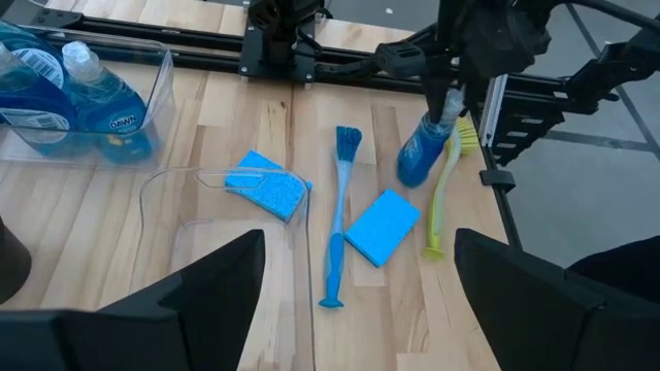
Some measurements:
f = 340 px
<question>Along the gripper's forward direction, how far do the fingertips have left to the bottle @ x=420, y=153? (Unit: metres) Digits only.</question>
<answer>0.342</answer>
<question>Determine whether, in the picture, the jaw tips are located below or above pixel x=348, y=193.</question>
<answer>below</answer>
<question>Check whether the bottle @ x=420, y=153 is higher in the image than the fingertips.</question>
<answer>yes</answer>
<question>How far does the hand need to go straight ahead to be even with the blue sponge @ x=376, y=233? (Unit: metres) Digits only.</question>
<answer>0.308</answer>
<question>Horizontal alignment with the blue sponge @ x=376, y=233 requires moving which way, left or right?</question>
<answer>right</answer>
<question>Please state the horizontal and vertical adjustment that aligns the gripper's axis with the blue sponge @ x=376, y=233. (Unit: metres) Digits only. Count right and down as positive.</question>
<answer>(+0.048, +0.156)</answer>
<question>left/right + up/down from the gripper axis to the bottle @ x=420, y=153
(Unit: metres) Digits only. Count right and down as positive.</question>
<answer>(+0.106, +0.053)</answer>
